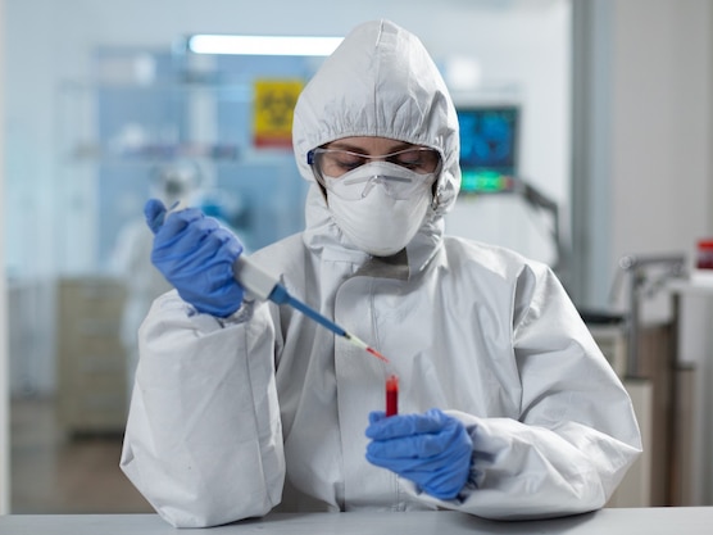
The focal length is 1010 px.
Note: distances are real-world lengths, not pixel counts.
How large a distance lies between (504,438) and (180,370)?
1.21 feet

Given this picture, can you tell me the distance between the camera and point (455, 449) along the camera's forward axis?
1.04m

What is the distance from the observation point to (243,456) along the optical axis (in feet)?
3.86

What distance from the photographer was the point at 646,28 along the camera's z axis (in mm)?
3982

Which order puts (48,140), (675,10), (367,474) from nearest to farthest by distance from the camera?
(367,474) → (675,10) → (48,140)

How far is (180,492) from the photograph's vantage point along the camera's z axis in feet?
3.75

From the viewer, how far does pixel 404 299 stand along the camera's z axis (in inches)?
53.6

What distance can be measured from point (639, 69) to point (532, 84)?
192 centimetres

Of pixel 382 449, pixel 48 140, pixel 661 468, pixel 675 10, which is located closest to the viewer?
pixel 382 449

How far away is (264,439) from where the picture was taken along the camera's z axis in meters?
1.20

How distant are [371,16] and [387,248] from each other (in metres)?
4.50

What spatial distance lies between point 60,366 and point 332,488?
14.2ft

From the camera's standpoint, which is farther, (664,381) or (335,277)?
(664,381)

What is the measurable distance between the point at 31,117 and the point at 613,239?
4003mm

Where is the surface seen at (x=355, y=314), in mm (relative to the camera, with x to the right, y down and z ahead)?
(-1, 63, 1348)

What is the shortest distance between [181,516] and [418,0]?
4.89 metres

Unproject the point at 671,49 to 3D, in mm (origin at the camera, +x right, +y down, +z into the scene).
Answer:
(1236, -856, 3979)

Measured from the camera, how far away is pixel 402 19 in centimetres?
567

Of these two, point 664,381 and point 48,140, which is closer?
point 664,381

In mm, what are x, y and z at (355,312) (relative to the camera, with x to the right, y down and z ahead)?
(-1, 60, 1349)

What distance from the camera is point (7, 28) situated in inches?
253

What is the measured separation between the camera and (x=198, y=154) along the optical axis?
212 inches

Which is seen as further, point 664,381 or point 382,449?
point 664,381
